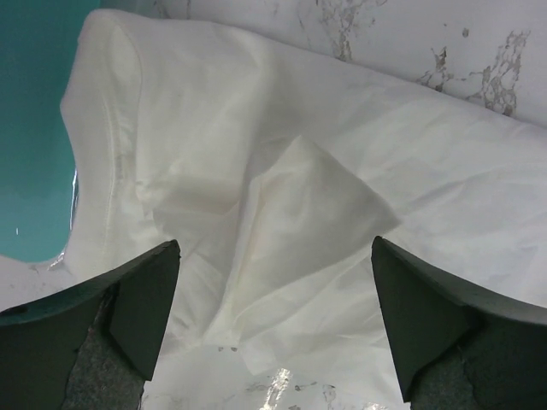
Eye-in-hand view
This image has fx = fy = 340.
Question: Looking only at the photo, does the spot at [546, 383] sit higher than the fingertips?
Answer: no

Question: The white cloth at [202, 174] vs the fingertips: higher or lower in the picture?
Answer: higher

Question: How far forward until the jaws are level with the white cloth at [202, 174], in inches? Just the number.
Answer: 3.6

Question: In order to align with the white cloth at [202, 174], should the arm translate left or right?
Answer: left

